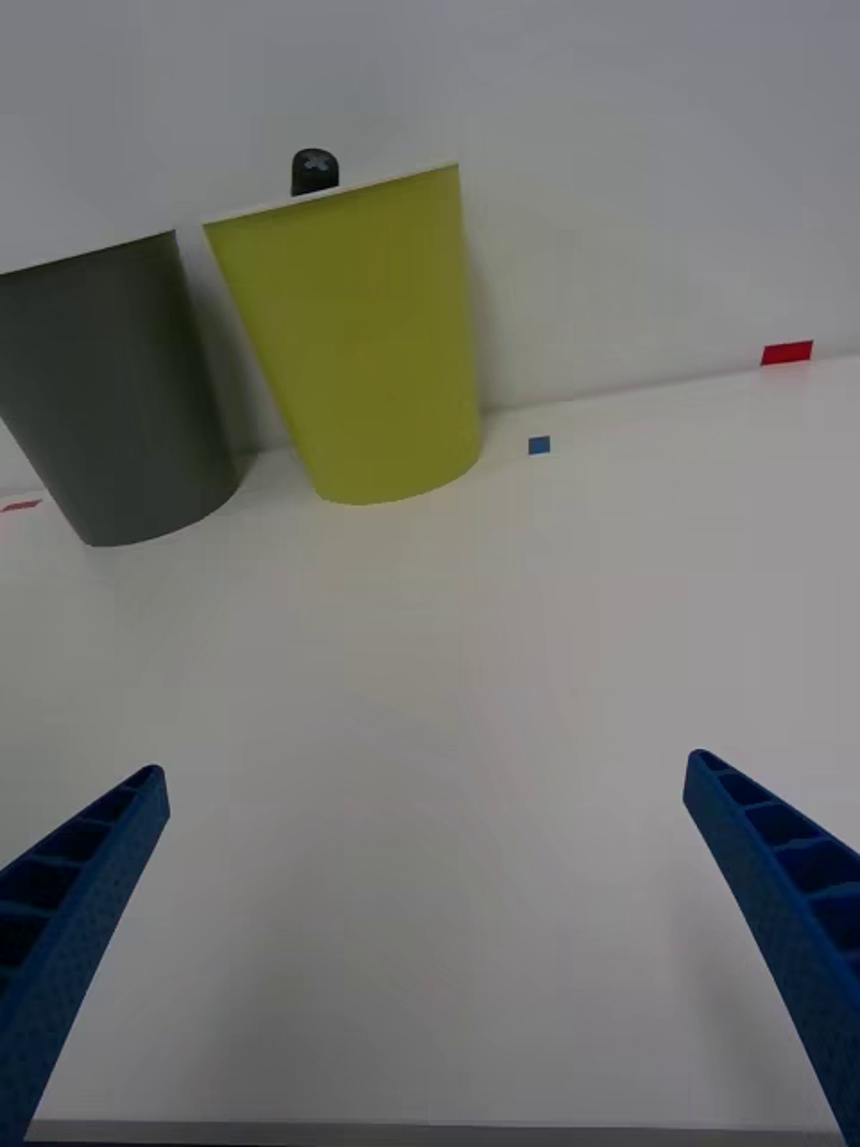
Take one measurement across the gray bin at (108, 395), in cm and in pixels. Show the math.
Actual size ≈ 23.1 cm
Edges: (69, 258), (146, 539)
Size in pixels = √((146 - 69)² + (539 - 258)²) = 291 px
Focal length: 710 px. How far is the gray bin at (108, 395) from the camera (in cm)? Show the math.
Depth = focal length × actual size / size in pixels = 710 × 23.1 / 291 = 56.4 cm
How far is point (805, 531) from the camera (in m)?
0.422
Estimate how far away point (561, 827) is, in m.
0.280
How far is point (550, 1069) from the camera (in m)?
0.208
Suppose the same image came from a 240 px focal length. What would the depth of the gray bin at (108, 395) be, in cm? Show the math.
Depth = focal length × actual size / size in pixels = 240 × 23.1 / 291 = 19.1 cm
